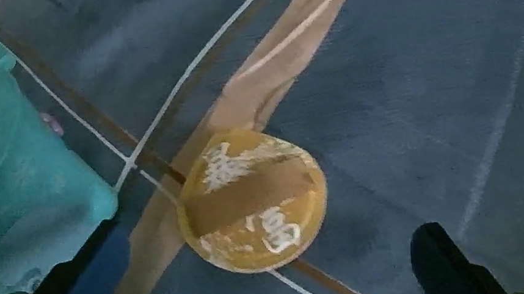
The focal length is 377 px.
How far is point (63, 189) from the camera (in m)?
0.105
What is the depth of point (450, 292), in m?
0.081
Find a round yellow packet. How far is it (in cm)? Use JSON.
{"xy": [255, 207], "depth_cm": 11.8}
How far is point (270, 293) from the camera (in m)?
0.118
